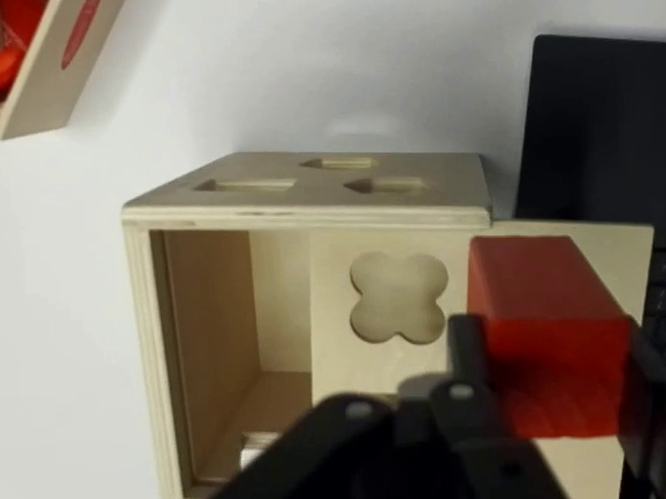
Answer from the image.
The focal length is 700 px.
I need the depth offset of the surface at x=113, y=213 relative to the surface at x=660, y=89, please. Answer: 0.077 meters
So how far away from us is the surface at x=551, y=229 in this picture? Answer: 0.260 meters
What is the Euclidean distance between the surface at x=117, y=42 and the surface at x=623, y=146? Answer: 0.276 meters
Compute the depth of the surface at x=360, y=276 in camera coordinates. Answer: 0.284 meters
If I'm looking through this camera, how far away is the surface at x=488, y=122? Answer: 0.373 meters
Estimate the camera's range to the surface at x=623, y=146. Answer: 0.358 meters
